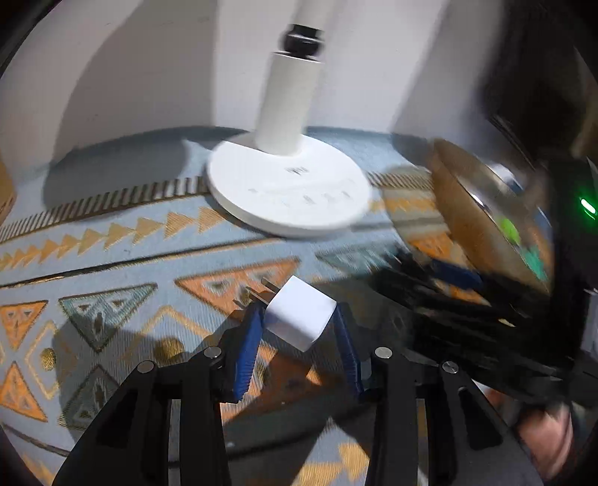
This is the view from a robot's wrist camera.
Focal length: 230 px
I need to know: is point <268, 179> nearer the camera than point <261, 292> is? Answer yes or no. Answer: no
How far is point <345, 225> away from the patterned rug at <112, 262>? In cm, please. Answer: 18.0 centimetres
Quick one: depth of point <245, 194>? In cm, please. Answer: 16.8 centimetres
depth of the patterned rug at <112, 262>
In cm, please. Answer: 12.4 centimetres
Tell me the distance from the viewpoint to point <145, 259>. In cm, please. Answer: 13.4 centimetres
